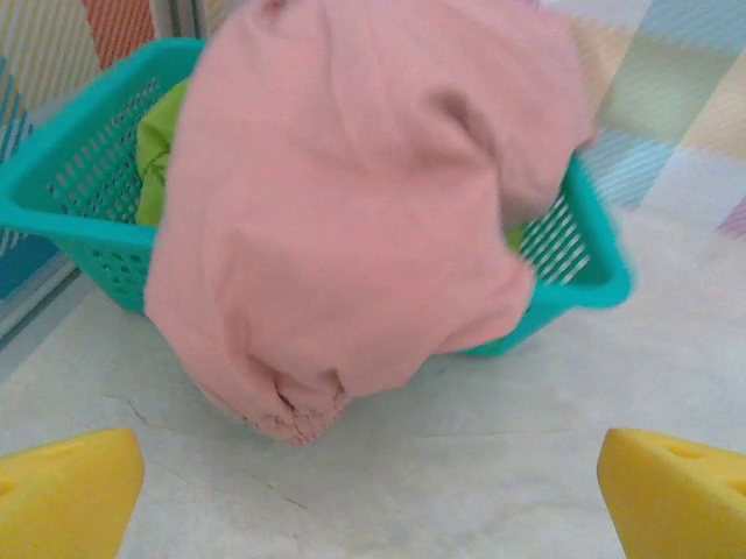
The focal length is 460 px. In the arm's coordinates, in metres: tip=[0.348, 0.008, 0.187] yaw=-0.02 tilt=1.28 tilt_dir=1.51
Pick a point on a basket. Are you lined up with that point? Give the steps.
Basket: at (70, 192)
Where the gripper would land if lowered straight down: below the image
Offset right in the image ≈ -0.167 m
Offset up in the image ≈ 0.191 m
Image right, in the arm's axes = (cos(yaw), sin(yaw)) = (cos(-0.02), sin(-0.02)) = (1.000, -0.020)
Image up, in the arm's axes = (-sin(yaw), cos(yaw)) = (0.020, 1.000)
Move = offset right × image right + offset up × image up = -0.167 × (1.000, -0.020) + 0.191 × (0.020, 1.000) = (-0.163, 0.194) m
Goal = tip + move = (0.348, 0.008) + (-0.163, 0.194) = (0.185, 0.202) m
Length of the move = √((-0.163)² + 0.194²) = 0.253 m
Lined up (within 0.02 m)? 0.253 ≥ 0.02, so no
